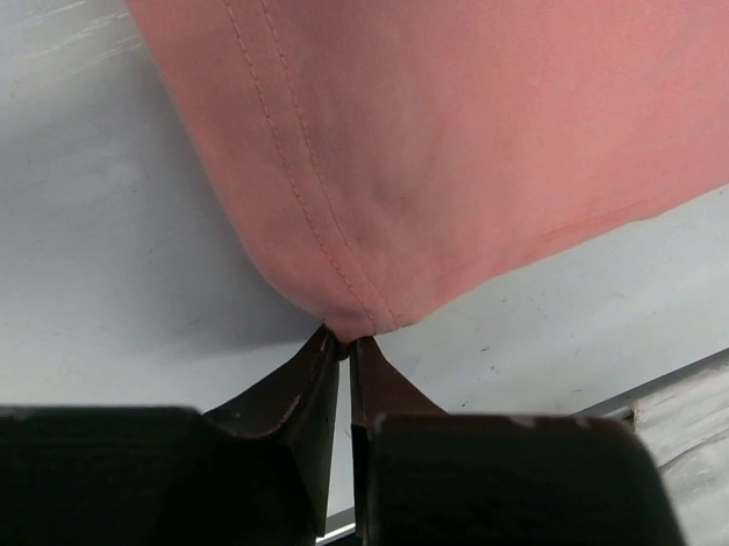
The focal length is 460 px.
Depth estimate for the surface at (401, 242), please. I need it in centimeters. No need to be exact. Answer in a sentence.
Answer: The surface at (401, 242) lies at roughly 13 cm from the camera.
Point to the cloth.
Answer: (456, 146)
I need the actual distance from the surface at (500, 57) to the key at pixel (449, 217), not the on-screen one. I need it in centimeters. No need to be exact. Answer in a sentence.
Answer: This image doesn't seem to have a key in it.
